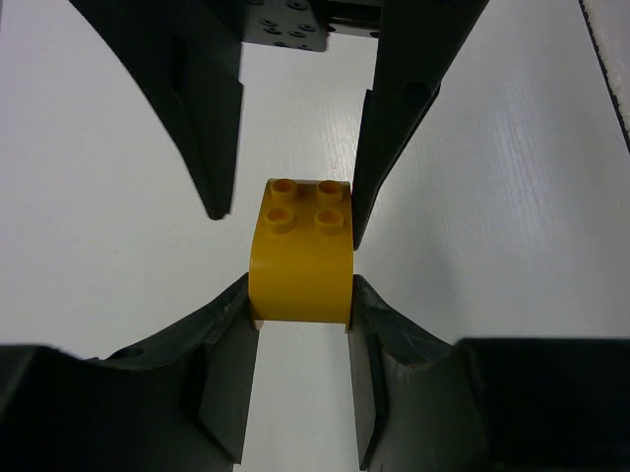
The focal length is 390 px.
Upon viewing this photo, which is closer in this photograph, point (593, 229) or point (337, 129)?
point (593, 229)

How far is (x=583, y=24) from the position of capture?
14.42 inches

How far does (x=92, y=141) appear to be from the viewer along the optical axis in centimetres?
44.9

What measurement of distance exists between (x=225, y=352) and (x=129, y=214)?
0.377 m

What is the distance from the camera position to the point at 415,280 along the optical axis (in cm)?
34.8

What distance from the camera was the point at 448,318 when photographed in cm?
33.7

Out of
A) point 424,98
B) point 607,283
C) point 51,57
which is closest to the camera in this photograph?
point 424,98

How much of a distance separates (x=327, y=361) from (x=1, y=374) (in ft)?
1.086

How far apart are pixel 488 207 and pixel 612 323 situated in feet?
0.446

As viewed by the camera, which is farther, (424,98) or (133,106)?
(133,106)

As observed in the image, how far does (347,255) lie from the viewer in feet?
0.400

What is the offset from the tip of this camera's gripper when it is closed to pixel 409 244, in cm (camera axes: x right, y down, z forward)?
(9.1, -1.4, 20.6)

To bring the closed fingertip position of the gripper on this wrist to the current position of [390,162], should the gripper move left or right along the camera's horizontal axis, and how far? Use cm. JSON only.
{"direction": "right", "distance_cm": 2.9}

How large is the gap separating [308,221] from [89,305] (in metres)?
0.374

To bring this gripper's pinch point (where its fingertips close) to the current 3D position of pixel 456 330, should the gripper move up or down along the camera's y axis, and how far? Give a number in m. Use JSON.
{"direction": "down", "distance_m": 0.062}

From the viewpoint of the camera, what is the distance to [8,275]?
43.4 cm

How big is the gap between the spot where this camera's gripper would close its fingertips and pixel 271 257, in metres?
0.033

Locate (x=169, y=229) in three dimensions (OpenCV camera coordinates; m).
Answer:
(-0.156, -0.012, 0.406)

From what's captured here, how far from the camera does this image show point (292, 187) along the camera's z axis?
13.7 cm

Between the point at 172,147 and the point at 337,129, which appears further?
the point at 172,147

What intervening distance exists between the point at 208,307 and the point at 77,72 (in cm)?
50.8

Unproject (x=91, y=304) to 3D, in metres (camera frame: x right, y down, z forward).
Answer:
(-0.241, 0.067, 0.406)

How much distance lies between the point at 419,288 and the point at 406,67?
0.909 feet

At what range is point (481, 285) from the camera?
1.106 feet

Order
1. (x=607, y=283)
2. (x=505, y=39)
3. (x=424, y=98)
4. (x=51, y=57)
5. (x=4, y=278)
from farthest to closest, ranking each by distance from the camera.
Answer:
1. (x=51, y=57)
2. (x=4, y=278)
3. (x=505, y=39)
4. (x=607, y=283)
5. (x=424, y=98)

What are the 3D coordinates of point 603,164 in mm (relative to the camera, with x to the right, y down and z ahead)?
(255, -68, 338)

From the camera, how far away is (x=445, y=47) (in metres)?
0.084
